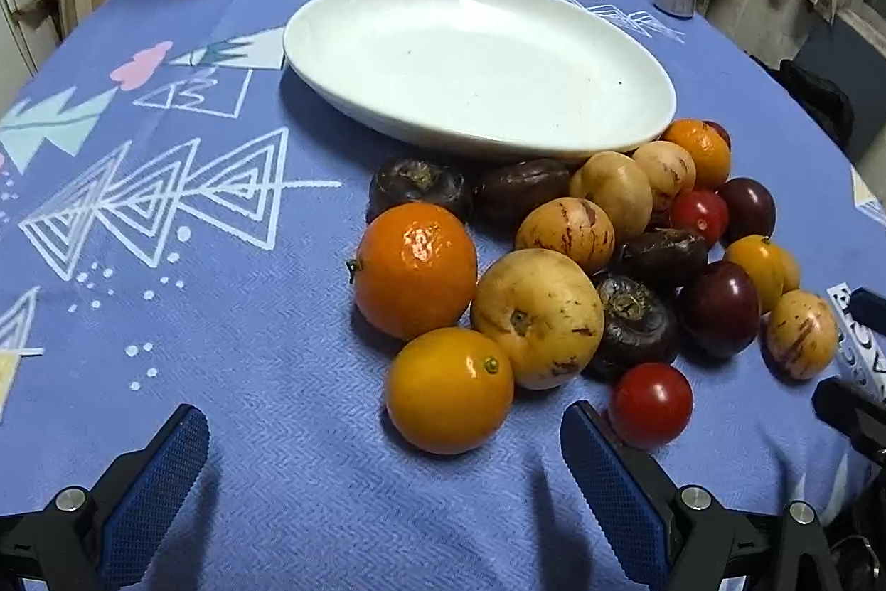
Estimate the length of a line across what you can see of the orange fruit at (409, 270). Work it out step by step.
True size ≈ 4.1 cm
Opposite edges: (353, 290), (474, 248)
Size in the image = √((474 - 353)² + (290 - 248)²) = 128 px
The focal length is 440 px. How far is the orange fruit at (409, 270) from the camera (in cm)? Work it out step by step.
Distance = focal length × true size / size in the image = 440 × 4.1 / 128 = 14.1 cm
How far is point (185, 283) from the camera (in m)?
0.171
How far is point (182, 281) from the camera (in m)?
0.171
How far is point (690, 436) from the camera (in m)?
0.131
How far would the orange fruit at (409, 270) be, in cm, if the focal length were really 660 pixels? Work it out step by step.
Distance = focal length × true size / size in the image = 660 × 4.1 / 128 = 21.1 cm
